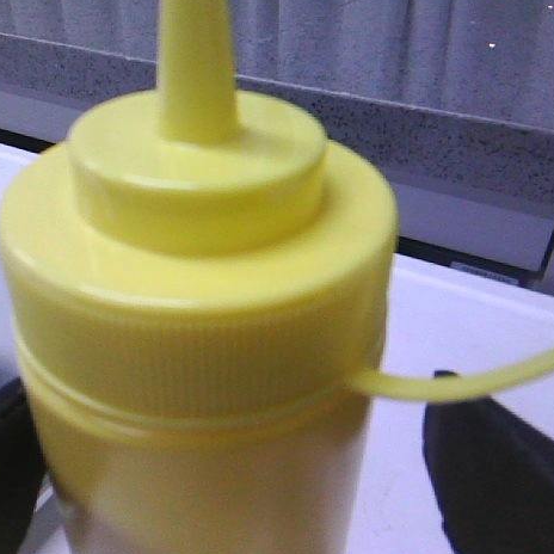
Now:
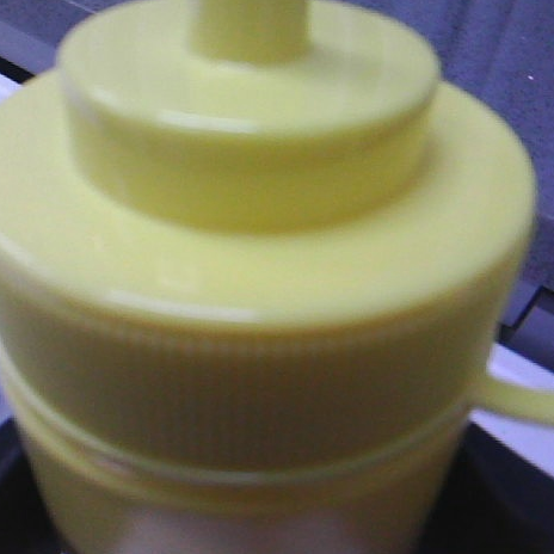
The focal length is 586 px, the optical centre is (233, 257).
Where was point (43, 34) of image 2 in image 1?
[18, 85]
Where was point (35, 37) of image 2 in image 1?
[10, 92]
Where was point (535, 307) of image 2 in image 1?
out of view
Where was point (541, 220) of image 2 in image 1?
[546, 136]
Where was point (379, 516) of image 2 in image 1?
on the gripper
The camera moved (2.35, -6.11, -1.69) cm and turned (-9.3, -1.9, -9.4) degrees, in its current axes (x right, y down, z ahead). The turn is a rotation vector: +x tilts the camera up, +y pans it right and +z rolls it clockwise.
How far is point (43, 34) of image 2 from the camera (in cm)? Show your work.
Match in image 1: (18, 85)
Lens distortion: small
Without the rotation = (18, 85) rotated by (9.3, 1.9, 9.4) degrees = (66, -56)
Shift in y = -56 - 34 = -90 px
Pixels from centre = -56 - 257 = -313 px
Depth = (focal length · move down - pixels from centre · move ahead) / shift = (586 · (-6.11) - (-313) · (-1.69)) / (-90) = (-3580.46 - 528.97) / (-90) = -4109.43 / (-90) = 45.7 cm
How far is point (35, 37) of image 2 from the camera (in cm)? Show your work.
Match in image 1: (10, 92)
Lens distortion: small
Without the rotation = (10, 92) rotated by (9.3, 1.9, 9.4) degrees = (57, -49)
Shift in y = -49 - 37 = -86 px
Pixels from centre = -49 - 257 = -306 px
Depth = (focal length · move down - pixels from centre · move ahead) / shift = (586 · (-6.11) - (-306) · (-1.69)) / (-86) = (-3580.46 - 517.14) / (-86) = -4097.6 / (-86) = 47.6 cm
